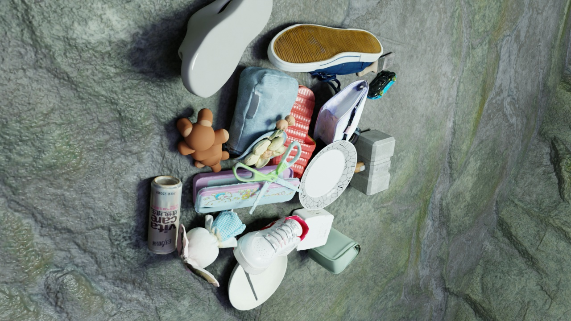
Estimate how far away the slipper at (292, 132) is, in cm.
89.6
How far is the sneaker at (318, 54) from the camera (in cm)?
87.7
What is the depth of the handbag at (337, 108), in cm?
94.7
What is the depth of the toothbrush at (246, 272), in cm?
85.3
